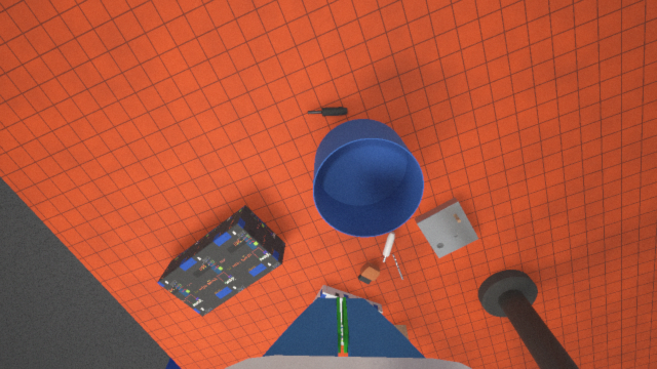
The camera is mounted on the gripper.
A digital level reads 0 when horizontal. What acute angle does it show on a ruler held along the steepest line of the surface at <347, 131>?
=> About 90 degrees
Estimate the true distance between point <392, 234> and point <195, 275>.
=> About 29.1 cm
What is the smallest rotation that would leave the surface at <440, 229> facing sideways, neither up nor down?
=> About 90 degrees
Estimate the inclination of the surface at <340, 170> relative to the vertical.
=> About 90 degrees
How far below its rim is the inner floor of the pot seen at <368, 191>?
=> About 7.6 cm
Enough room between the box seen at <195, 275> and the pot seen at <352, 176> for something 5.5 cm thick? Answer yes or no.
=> Yes
